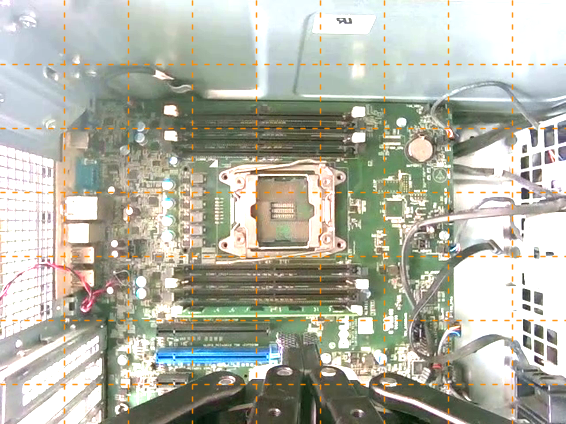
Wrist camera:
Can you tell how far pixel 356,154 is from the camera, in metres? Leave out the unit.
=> 0.287
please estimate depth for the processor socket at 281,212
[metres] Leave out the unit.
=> 0.284
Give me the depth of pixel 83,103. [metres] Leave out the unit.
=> 0.234
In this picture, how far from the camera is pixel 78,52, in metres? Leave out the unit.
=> 0.208
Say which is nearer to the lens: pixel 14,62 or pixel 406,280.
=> pixel 14,62
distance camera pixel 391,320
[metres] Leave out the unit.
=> 0.287
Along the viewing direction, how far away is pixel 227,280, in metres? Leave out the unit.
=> 0.281
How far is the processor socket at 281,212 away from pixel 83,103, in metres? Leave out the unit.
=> 0.161
